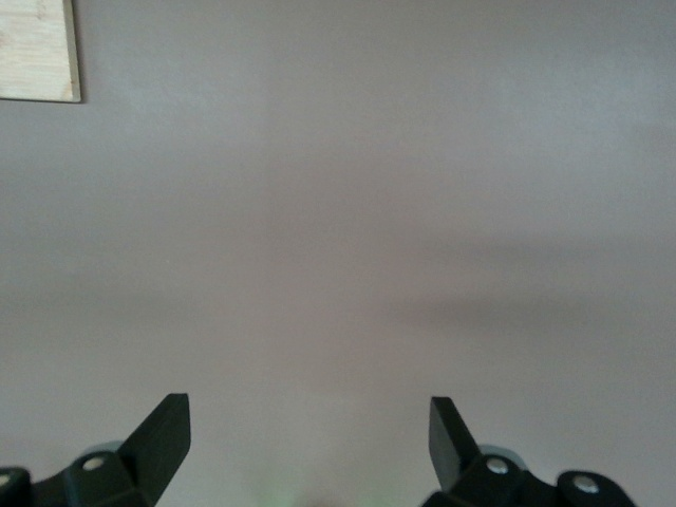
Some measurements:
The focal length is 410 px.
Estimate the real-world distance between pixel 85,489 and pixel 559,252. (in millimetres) roughly 584 mm
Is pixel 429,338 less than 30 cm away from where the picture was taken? nope
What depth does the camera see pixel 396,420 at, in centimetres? The camera is 62.0 cm from pixel 396,420.
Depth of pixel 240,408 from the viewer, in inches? Roughly 24.4 in.
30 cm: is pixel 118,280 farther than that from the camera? yep
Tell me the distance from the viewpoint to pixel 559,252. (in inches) About 21.8 in from the camera.
